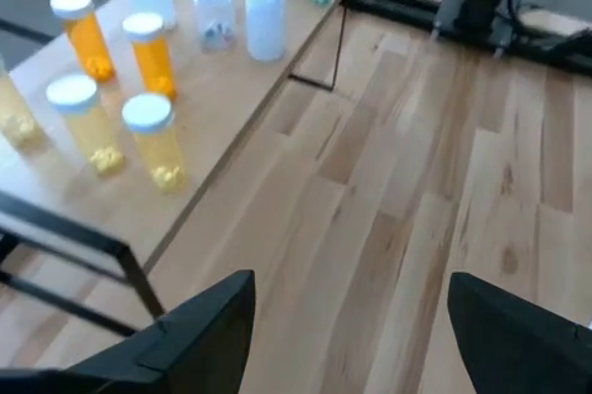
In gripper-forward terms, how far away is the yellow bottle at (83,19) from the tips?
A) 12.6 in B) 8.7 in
B) 8.7 in
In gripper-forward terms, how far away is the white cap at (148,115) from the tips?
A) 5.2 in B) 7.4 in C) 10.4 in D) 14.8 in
A) 5.2 in
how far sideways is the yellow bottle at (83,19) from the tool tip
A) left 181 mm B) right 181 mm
A) left 181 mm
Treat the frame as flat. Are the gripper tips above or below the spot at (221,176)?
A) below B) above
A) below
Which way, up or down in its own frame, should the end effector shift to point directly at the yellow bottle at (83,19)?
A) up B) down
A) up
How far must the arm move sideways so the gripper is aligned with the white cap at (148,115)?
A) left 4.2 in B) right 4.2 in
A) left 4.2 in
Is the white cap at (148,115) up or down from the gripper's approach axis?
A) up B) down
A) up
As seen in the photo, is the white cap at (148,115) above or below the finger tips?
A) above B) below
A) above
